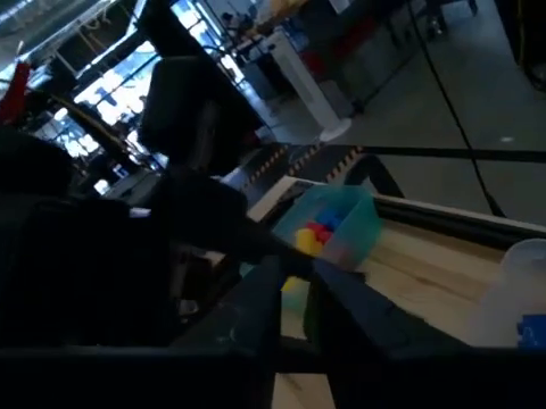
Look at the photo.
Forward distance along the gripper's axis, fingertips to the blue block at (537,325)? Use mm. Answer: In the pointing direction, the distance still to close between the jaws and the blue block at (537,325) is 127 mm.
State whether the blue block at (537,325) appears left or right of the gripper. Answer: In this image, the blue block at (537,325) sits on the gripper's right.
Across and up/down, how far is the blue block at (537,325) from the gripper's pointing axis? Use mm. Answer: The in-plane displacement from the gripper axis to the blue block at (537,325) amounts to 191 mm to the right and 122 mm down.
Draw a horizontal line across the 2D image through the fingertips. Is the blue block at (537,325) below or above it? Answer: The blue block at (537,325) appears below the fingertips in the 2D image.
